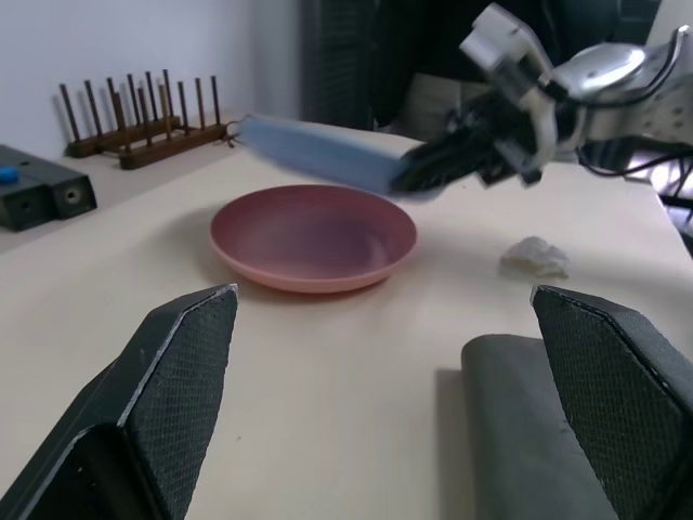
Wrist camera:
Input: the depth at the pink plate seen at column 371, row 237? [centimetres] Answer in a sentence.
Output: Along the camera's viewing axis, the pink plate seen at column 371, row 237 is 42.0 cm out.
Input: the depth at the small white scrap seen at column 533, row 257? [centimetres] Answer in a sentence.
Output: Along the camera's viewing axis, the small white scrap seen at column 533, row 257 is 38.6 cm out.
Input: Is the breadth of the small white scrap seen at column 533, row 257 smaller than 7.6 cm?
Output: Yes
